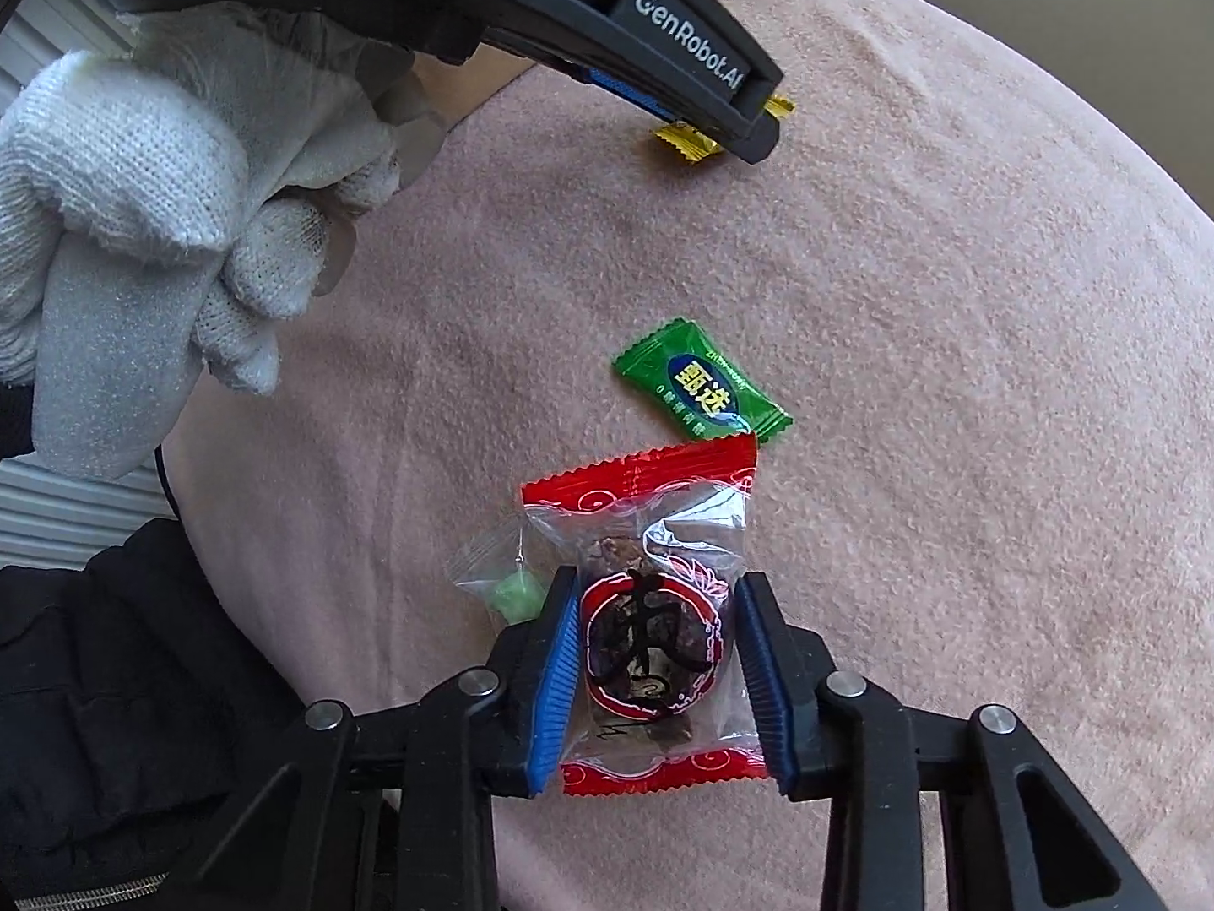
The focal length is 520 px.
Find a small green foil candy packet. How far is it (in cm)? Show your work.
Position in the image: (677, 363)
Edge pixels: (677, 417), (731, 362)
Apparent size = √((731 − 677)² + (417 − 362)²) = 77 px
Physical size ≈ 2.2 cm
Depth = focal length × physical size / apparent size = 520 × 2.2 / 77 = 14.9 cm
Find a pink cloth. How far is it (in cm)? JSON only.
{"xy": [1048, 478], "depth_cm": 12.2}
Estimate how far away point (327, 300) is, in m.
0.175
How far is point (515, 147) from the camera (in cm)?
17.5
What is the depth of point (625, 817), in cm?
12.6
